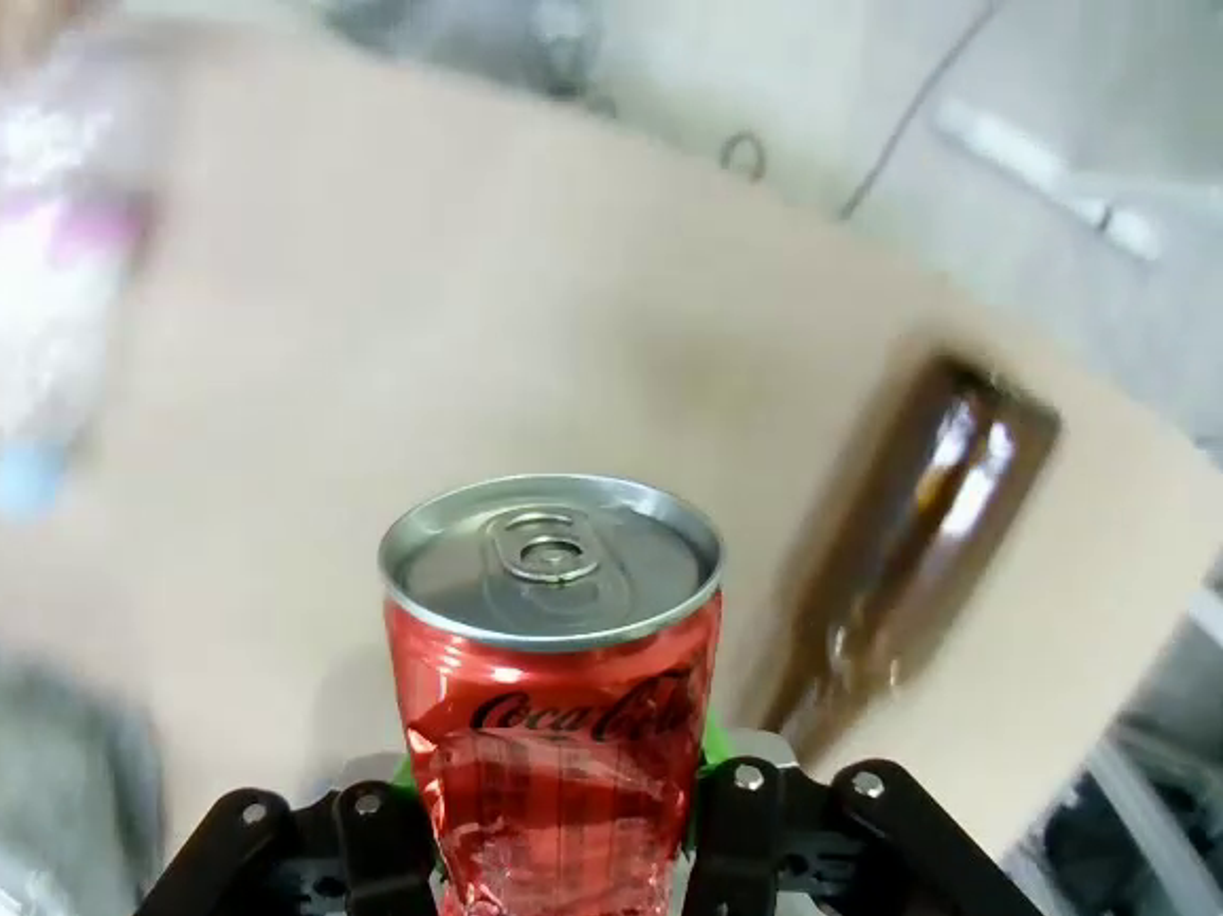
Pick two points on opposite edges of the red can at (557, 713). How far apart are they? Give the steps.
Real size ≈ 4.3 cm
Endpoints: (403, 716), (706, 711)
Size in pixels = sqrt((706 - 403)^2 + (716 - 711)^2) = 303 px
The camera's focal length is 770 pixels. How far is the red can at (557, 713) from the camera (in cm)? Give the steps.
Distance from the camera = focal length * real size / size in pixels = 770 * 4.3 / 303 = 10.9 cm
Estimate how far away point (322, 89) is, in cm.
21.2
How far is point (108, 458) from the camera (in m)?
0.256
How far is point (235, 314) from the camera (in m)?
0.242
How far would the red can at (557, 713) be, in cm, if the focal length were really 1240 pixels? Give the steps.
Distance from the camera = focal length * real size / size in pixels = 1240 * 4.3 / 303 = 17.6 cm
